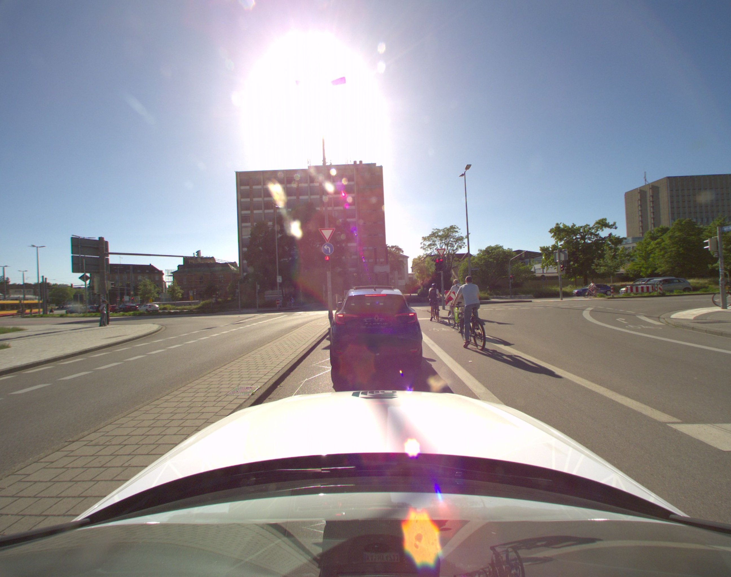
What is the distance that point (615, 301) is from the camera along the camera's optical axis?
18.5 m

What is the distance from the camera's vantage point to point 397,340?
196 inches

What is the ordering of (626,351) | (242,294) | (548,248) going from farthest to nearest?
(242,294) > (548,248) > (626,351)

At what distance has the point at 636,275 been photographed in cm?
5444

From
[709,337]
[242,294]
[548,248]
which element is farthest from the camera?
[242,294]

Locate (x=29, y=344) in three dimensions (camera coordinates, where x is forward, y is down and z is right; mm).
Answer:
(11302, 2375, -14100)

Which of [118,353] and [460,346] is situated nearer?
[460,346]

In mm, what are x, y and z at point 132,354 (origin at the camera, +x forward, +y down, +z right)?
(7750, 1880, -6761)

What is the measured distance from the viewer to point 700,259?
4427 centimetres

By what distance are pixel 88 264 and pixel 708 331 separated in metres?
31.6

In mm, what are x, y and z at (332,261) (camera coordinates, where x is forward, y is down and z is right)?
(54344, -4952, -7598)

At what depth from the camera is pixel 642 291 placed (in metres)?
23.3

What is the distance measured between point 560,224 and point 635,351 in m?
48.7

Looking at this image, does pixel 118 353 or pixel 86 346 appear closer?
pixel 118 353

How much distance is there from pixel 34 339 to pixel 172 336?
8239 millimetres

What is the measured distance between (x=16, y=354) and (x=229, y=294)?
7159 cm

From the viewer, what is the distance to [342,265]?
60.4 meters

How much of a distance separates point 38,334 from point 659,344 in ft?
88.9

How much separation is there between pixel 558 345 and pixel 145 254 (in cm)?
2773

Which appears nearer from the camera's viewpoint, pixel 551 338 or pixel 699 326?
pixel 551 338

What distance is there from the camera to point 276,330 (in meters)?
10.8

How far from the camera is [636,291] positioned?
76.8ft

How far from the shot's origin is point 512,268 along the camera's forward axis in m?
45.2
